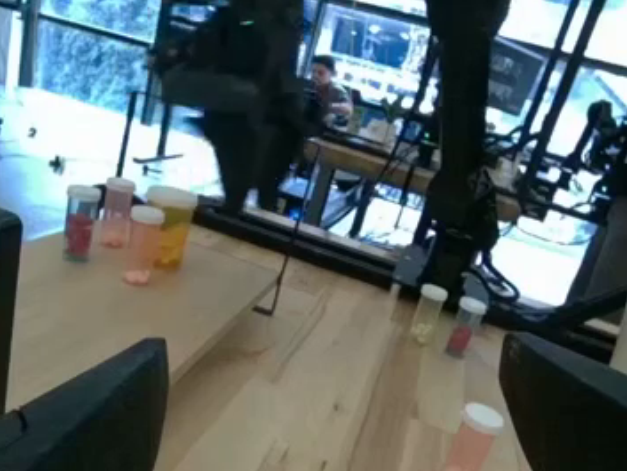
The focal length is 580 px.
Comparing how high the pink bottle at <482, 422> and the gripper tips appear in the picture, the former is lower.
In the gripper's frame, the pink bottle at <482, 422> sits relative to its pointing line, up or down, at 17.5 cm down.
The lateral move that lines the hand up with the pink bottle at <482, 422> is 12.3 cm to the right.
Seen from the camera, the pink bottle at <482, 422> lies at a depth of 38.1 cm.
